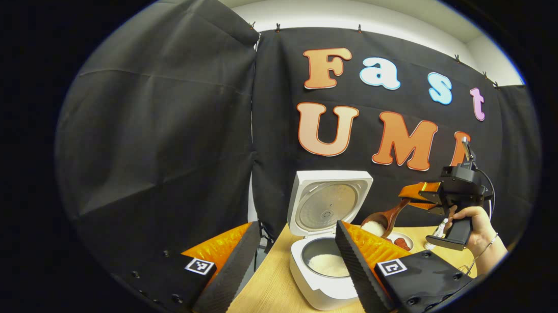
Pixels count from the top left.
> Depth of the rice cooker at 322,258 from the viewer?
45.9 cm.
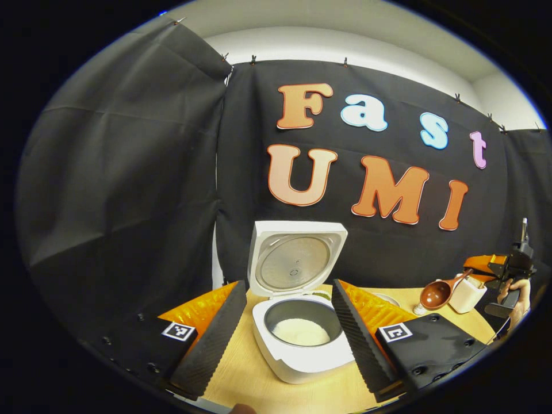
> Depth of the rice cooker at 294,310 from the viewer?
46.2 cm.
